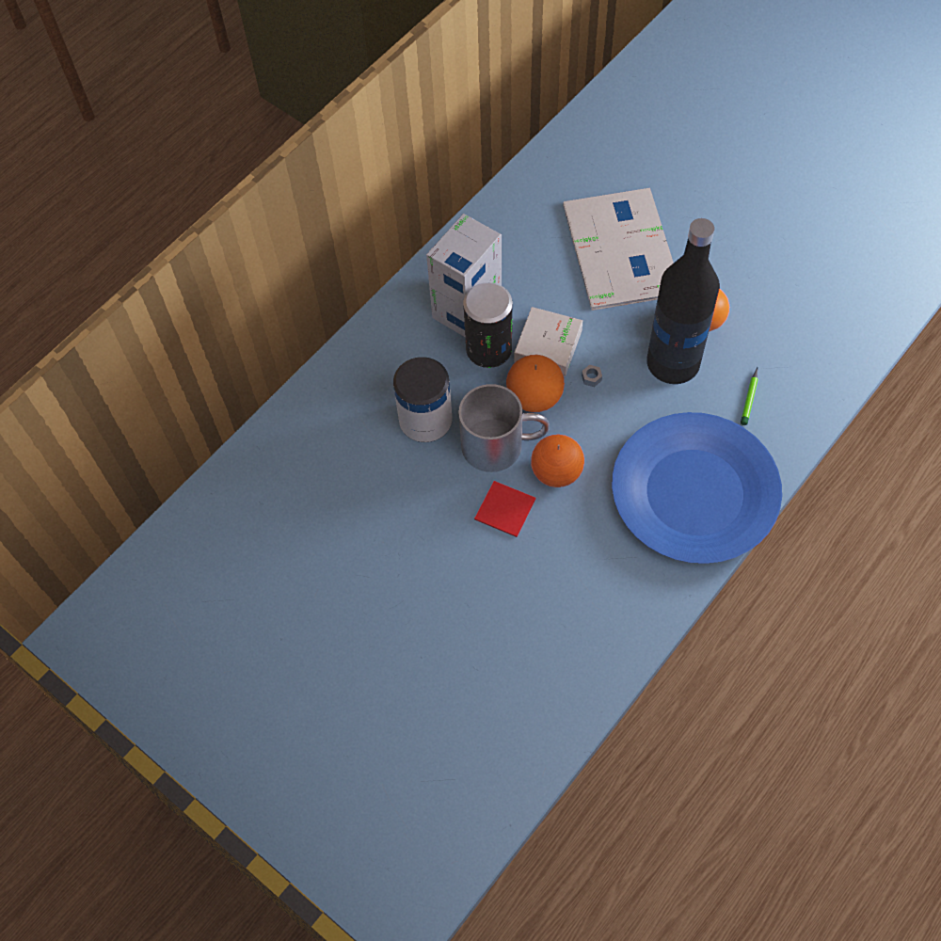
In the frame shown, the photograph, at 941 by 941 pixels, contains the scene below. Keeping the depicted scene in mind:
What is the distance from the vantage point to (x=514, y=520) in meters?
1.691

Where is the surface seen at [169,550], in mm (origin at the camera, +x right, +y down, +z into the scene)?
(-400, 107, 1689)

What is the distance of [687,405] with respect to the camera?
5.809 feet

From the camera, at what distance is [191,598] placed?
1.657 m

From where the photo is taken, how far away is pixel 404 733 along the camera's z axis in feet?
5.140

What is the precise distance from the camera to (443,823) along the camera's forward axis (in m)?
1.515

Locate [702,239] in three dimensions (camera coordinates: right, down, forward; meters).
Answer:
(0.280, -0.279, 1.533)

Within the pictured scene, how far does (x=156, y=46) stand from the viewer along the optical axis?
318.3 centimetres

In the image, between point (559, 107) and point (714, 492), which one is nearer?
point (714, 492)

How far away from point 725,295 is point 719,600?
33.25 inches

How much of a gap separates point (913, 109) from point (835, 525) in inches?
33.74

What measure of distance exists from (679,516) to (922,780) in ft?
3.118

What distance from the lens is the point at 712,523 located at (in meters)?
1.682

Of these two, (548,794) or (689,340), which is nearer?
(548,794)

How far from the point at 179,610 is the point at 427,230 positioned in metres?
0.943

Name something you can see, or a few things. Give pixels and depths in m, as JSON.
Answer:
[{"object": "plate", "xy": [696, 487], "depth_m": 1.707}, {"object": "tile", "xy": [505, 508], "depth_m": 1.699}]

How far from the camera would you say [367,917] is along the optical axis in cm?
146.8

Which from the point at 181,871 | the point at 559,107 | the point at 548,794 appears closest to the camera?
the point at 548,794
